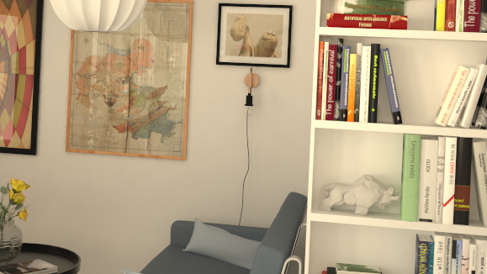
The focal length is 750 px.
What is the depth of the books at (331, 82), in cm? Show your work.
Edges: (333, 44), (329, 120)
Real size ≈ 29.9 cm
Size in pixels = sqrt((333 - 329)^2 + (120 - 44)^2) = 76 px
Depth = focal length * real size / size in pixels = 750 * 29.9 / 76 = 295.1 cm
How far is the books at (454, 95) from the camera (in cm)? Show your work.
Edges: (464, 66), (438, 124)
Real size ≈ 24.4 cm
Size in pixels = sqrt((464 - 438)^2 + (124 - 66)^2) = 64 px
Depth = focal length * real size / size in pixels = 750 * 24.4 / 64 = 285.9 cm
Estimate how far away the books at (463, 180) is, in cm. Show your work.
Edges: (464, 137), (461, 224)
Real size ≈ 33.3 cm
Size in pixels = sqrt((464 - 461)^2 + (224 - 137)^2) = 87 px
Depth = focal length * real size / size in pixels = 750 * 33.3 / 87 = 287.1 cm
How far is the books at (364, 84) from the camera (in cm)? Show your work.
Edges: (366, 46), (363, 122)
Real size ≈ 30.0 cm
Size in pixels = sqrt((366 - 363)^2 + (122 - 46)^2) = 76 px
Depth = focal length * real size / size in pixels = 750 * 30.0 / 76 = 296.1 cm
